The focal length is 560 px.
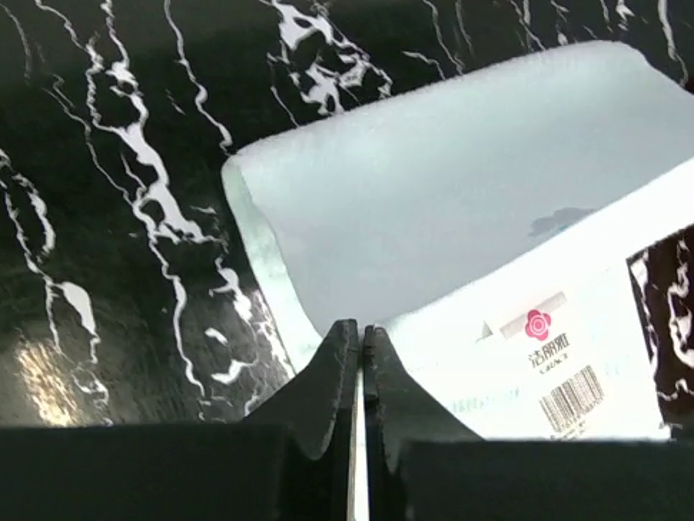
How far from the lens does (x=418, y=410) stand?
8.7 centimetres

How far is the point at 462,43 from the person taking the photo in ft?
1.060

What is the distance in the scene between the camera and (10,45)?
0.812ft

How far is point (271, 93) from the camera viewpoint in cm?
28.7

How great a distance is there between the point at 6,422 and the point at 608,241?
0.263 meters

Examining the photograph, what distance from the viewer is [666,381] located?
39.3cm

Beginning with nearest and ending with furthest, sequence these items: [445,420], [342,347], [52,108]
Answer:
[445,420] < [342,347] < [52,108]

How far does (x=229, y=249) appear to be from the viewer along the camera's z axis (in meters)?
0.283

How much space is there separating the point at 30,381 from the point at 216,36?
18.4cm

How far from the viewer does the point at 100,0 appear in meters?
0.258

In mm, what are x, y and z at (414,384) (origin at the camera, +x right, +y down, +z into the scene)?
(12, 22, 100)

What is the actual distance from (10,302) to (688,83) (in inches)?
17.33

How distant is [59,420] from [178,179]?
12.5 cm

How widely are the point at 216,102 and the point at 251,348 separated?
0.125m

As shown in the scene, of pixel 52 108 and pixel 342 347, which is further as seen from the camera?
pixel 52 108

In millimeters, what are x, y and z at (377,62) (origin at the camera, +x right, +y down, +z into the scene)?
(17, -108, 305)

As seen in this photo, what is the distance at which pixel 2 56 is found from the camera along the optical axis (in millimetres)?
246

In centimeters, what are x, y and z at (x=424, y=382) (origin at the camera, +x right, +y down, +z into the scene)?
(4.4, 7.0, 31.7)

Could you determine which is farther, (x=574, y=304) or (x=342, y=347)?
(x=574, y=304)

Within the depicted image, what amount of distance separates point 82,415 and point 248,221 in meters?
0.120

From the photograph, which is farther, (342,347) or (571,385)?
(571,385)

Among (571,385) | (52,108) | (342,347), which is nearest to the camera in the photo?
(342,347)

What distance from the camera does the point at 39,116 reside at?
0.827 ft
